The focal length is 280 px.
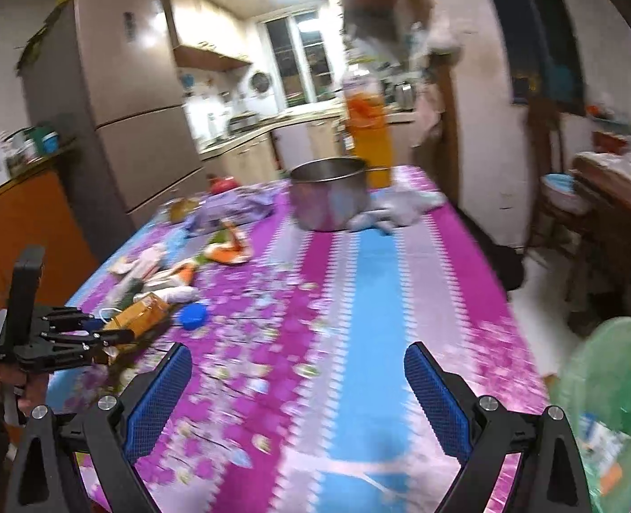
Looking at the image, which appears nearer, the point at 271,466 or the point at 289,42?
the point at 271,466

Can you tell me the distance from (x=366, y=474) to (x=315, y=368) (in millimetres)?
106

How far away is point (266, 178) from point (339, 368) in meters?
2.405

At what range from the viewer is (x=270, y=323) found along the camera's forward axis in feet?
0.935

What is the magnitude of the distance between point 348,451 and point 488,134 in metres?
1.525

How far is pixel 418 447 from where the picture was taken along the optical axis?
0.149m

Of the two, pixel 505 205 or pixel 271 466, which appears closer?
pixel 271 466

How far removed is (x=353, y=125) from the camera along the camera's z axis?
1.655 feet

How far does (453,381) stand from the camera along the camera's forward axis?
3.19 inches

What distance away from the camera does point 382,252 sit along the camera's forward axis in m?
0.360

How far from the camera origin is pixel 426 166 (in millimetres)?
1519

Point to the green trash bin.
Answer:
(608, 405)

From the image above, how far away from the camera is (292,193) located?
438mm

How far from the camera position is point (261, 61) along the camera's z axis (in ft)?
8.996

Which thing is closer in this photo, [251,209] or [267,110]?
[251,209]

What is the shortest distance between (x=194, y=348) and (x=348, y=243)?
0.249 m

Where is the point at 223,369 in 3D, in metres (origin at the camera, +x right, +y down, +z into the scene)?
(-0.088, 0.109, 0.240)

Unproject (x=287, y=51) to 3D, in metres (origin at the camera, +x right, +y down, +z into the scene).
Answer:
(-0.310, -2.582, 2.741)
